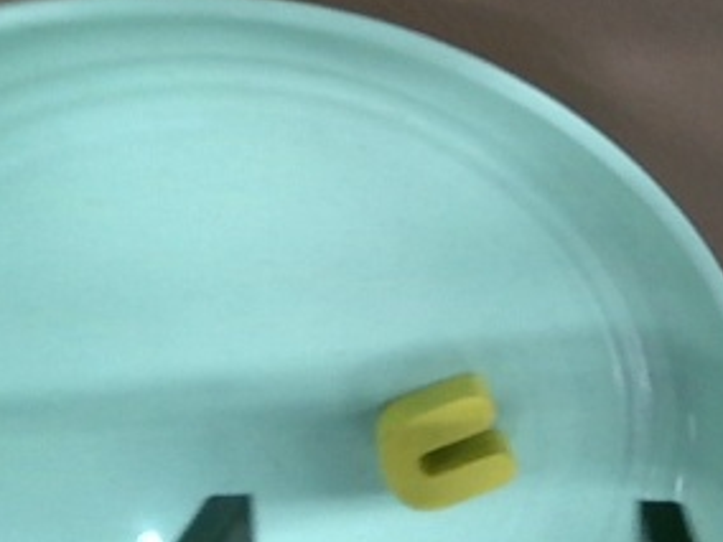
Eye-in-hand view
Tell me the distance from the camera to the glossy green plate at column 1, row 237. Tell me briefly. Estimated at 17.1 centimetres.
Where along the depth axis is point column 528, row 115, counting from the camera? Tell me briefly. 14.5 centimetres.
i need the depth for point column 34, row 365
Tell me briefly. Maybe 18.3 centimetres.
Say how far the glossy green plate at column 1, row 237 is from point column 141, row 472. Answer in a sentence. The distance is about 5.2 centimetres.
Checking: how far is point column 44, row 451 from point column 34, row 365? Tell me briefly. 1.9 centimetres
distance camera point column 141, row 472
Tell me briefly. Depth: 19.5 centimetres.
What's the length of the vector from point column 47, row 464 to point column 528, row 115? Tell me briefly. Close to 11.1 centimetres.
